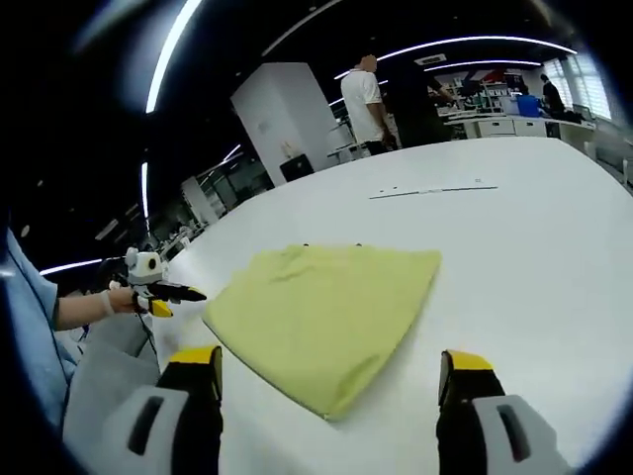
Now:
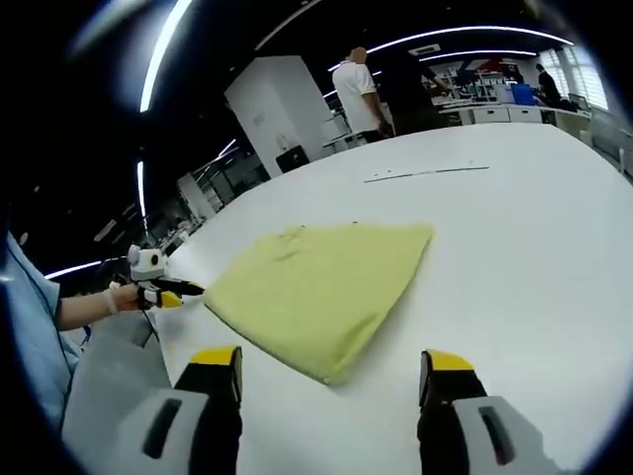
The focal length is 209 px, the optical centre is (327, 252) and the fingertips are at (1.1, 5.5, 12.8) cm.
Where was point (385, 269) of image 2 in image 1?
[390, 301]
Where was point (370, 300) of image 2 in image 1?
[374, 336]
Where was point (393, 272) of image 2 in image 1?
[398, 305]
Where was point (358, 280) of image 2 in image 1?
[362, 312]
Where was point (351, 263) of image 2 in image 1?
[355, 292]
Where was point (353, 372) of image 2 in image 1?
[355, 410]
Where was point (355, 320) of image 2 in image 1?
[358, 357]
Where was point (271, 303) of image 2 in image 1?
[271, 328]
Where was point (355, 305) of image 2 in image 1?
[358, 339]
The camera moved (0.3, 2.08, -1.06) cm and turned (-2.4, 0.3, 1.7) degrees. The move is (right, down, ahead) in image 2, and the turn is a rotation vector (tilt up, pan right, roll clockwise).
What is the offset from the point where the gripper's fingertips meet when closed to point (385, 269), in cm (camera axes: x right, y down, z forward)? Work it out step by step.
Same point in image 1: (390, 301)
Lens distortion: too large to triangulate
Depth by eye ≈ 20.7 cm
Right of the camera ≈ 5.9 cm
Down from the camera ≈ 1.7 cm
From the fingertips = (right, down, depth) - fingertips = (5.9, 1.7, 20.7) - (1.1, 5.5, 12.8) = (4.8, -3.8, 7.9) cm
Between the fingers? no
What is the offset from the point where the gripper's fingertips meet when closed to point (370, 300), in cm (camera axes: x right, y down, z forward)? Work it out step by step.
Same point in image 1: (374, 336)
Lens distortion: too large to triangulate
Depth by eye ≈ 18.3 cm
Right of the camera ≈ 3.9 cm
Down from the camera ≈ 4.3 cm
From the fingertips = (right, down, depth) - fingertips = (3.9, 4.3, 18.3) - (1.1, 5.5, 12.8) = (2.8, -1.2, 5.5) cm
Between the fingers? no
